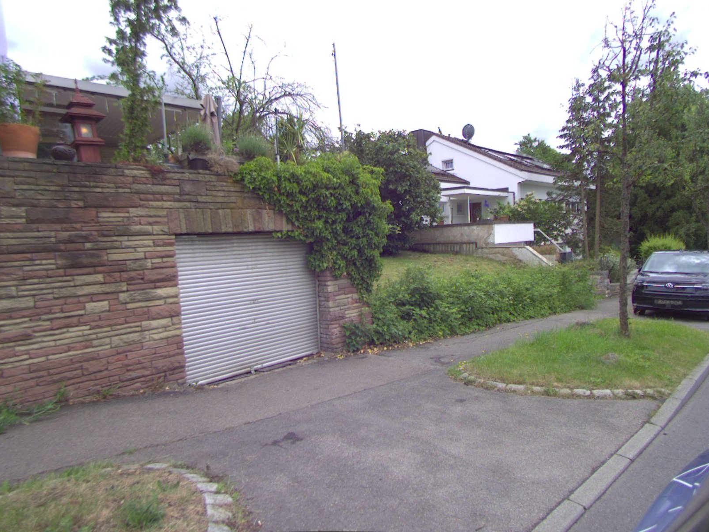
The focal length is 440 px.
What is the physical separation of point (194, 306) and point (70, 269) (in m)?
1.61

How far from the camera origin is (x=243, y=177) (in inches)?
242

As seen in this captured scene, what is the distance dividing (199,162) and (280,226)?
1.45 m

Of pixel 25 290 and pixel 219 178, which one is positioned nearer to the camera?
pixel 25 290

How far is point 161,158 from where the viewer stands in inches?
212

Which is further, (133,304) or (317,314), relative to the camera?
(317,314)

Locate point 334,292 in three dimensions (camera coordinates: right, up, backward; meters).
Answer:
(-0.33, -0.42, -7.30)

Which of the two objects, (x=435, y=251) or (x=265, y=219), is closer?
(x=265, y=219)

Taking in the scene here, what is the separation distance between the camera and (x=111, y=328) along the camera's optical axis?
4.83 metres

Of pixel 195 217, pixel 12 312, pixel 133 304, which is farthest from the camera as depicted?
pixel 195 217

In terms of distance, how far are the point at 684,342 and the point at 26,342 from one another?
30.2 feet

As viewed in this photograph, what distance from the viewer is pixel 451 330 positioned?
30.0 feet

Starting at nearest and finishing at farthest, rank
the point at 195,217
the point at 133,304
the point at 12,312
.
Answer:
the point at 12,312 → the point at 133,304 → the point at 195,217

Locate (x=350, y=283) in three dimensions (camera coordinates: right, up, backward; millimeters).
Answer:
(-76, -294, -7551)

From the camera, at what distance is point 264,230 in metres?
6.47

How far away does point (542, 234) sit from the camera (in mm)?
24530

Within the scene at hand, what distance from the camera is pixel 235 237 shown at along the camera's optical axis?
629cm

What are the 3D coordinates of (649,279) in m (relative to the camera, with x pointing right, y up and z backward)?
(8.16, -0.37, -12.63)

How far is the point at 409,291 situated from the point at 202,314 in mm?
4828

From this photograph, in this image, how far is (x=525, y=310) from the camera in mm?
11590

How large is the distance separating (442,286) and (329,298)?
3936mm

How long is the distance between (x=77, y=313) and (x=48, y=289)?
0.37 metres

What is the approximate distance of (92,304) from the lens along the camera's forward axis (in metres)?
4.68
